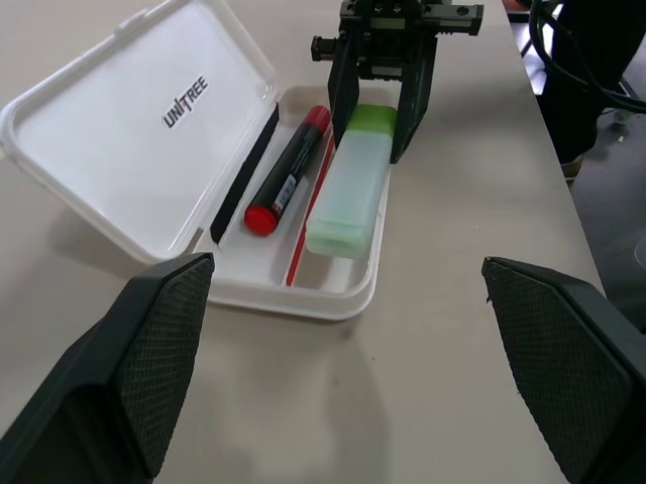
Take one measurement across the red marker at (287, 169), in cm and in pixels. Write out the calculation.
Real span ≈ 1.7 cm
Edges: (276, 163), (301, 176)
Apparent span = √((301 − 276)² + (176 − 163)²) = 28 px
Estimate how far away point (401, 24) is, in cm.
21.7
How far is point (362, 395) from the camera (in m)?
0.167
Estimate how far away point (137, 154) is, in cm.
20.0
